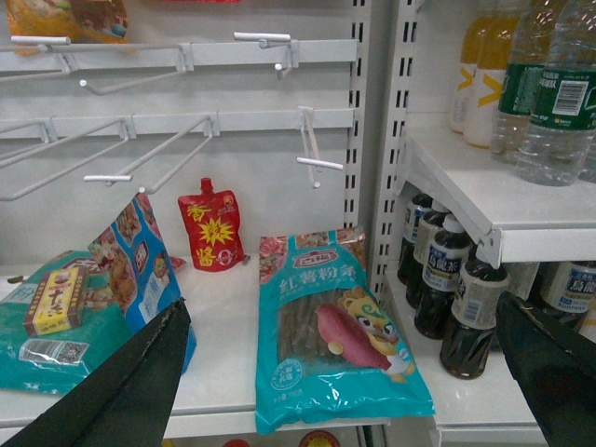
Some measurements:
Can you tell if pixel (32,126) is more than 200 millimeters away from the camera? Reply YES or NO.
YES.
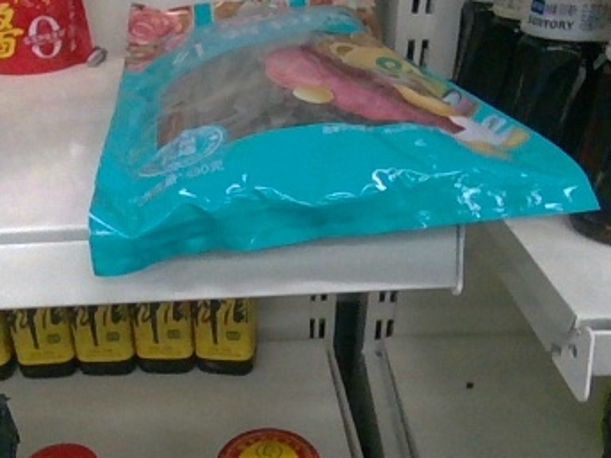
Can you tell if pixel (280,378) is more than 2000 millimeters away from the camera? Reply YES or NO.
NO.
